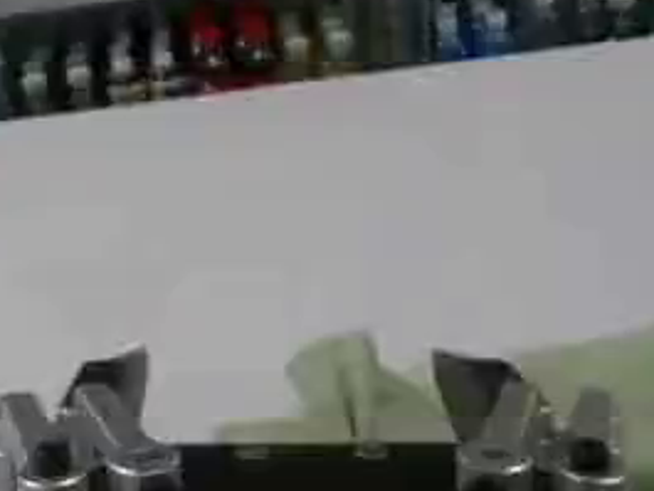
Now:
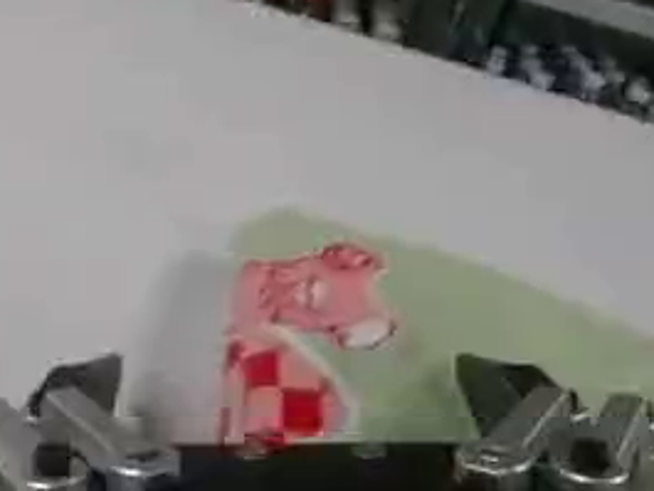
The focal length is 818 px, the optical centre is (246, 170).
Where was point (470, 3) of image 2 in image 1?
out of view
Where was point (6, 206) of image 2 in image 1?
[6, 385]
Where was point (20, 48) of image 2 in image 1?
out of view
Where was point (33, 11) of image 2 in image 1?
out of view
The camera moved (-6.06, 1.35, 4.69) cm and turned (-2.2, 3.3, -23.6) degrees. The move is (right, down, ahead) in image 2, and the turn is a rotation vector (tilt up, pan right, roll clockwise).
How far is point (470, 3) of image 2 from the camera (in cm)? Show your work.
Same point in image 1: out of view, so can't triangulate
Estimated depth ≈ 117.6 cm
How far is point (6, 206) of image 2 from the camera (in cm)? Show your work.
Same point in image 1: (6, 385)
Lens distortion: small
With the camera's turn undone = (6, 385) rotated by (2.2, -3.3, 23.6) degrees = (-104, 232)
Shift in x = -104 - 6 = -110 px
Pixels from centre = -104 - 246 = -350 px
Depth = (focal length · move right - pixels from centre · move ahead) / shift = (818 · (-6.06) - (-350) · 4.69) / (-110) = (-4957.08 - (-1641.5)) / (-110) = -3315.58 / (-110) = 30.1 cm
